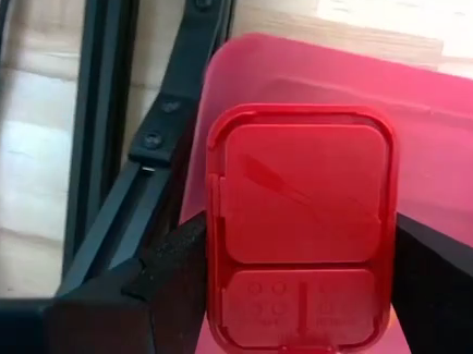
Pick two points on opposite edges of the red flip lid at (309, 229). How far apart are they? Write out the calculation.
Real span ~ 4.4 cm
Endpoints: (207, 229), (393, 229)
Apparent span = 393 - 207 = 186 px
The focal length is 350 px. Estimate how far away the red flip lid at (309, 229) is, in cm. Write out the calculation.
Distance from the camera = focal length * real span / apparent span = 350 * 4.4 / 186 = 8.3 cm
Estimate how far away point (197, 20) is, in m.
0.170
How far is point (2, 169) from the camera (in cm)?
22.7
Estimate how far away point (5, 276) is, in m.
0.241
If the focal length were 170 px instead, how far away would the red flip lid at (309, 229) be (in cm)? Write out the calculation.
Distance from the camera = focal length * real span / apparent span = 170 * 4.4 / 186 = 4.0 cm
